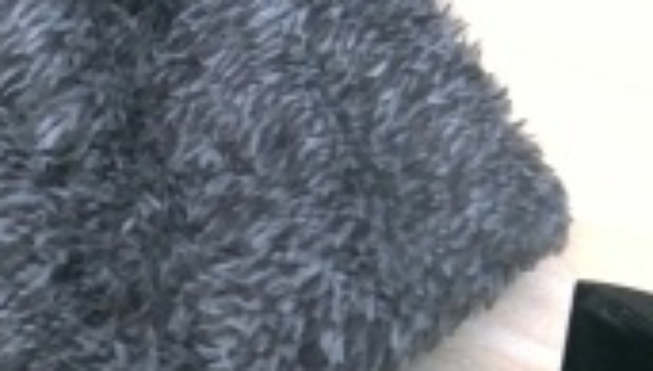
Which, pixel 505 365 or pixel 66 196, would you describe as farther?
pixel 505 365

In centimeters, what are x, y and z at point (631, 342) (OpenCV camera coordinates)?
(3.0, 1.6, 8.9)

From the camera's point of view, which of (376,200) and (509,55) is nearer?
(376,200)

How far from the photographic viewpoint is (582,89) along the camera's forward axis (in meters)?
0.176

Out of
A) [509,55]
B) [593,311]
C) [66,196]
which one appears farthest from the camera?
[509,55]

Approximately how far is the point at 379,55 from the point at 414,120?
0.013 meters

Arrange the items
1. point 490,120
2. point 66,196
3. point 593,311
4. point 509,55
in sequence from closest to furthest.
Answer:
1. point 593,311
2. point 66,196
3. point 490,120
4. point 509,55

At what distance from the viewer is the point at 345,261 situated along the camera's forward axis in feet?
0.418

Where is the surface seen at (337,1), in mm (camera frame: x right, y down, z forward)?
(1, -31, 151)

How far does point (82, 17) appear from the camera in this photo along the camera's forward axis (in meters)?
0.128

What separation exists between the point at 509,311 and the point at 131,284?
2.73 inches

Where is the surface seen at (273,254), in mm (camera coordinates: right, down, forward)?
(-8, 10, 126)

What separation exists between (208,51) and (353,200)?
0.118ft

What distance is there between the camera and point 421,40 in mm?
152

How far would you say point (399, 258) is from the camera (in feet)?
0.433

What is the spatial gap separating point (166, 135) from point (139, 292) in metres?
0.028

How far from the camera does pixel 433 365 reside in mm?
145

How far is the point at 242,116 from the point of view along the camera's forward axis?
13.7cm

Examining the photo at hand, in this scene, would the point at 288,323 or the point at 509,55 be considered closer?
the point at 288,323

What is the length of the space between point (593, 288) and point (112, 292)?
0.062 metres

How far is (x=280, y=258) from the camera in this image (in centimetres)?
12.6

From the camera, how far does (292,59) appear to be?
0.471 feet
